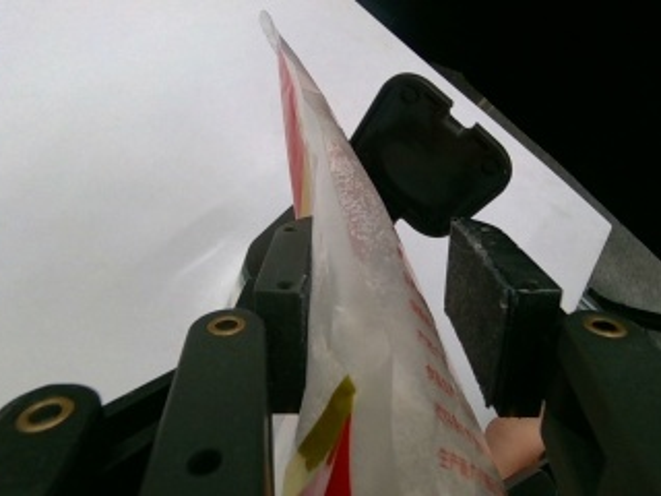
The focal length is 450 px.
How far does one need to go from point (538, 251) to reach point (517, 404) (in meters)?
0.349

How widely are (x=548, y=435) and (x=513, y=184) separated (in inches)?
15.03

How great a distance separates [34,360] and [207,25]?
291 millimetres

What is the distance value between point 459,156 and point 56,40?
308 mm

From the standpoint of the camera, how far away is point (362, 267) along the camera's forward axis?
85mm

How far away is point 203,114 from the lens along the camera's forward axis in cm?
34.4

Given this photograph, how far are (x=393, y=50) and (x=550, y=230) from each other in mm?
234

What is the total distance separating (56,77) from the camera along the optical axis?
31.6cm

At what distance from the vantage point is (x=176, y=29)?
36.9 cm

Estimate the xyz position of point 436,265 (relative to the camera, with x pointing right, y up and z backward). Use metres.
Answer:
(0.085, -0.014, -0.356)

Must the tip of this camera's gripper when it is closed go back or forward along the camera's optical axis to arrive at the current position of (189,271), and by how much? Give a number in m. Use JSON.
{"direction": "forward", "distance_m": 0.178}

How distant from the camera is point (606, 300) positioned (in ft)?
4.173

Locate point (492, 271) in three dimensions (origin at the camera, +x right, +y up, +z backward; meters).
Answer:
(0.031, -0.004, -0.084)

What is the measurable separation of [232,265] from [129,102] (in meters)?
0.144

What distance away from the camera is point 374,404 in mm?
69

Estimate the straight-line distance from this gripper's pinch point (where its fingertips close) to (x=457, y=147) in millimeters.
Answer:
109

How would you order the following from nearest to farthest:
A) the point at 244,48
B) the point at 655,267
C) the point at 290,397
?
1. the point at 290,397
2. the point at 244,48
3. the point at 655,267

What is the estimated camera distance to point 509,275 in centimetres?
8.1

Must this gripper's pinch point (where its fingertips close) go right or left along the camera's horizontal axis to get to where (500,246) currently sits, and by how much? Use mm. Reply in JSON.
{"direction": "right", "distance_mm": 23}

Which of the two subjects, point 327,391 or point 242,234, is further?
point 242,234

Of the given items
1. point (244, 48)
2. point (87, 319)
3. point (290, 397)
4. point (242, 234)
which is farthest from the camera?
point (244, 48)

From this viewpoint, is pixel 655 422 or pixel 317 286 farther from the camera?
pixel 317 286

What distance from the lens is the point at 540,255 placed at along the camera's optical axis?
0.395 m

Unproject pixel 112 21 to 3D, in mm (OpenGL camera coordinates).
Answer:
(-170, 177, -352)

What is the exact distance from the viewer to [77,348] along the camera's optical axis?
25.0 cm

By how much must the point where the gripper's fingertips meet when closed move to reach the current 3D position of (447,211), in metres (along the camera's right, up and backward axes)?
(0.046, 0.020, -0.111)

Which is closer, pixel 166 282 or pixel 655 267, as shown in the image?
pixel 166 282
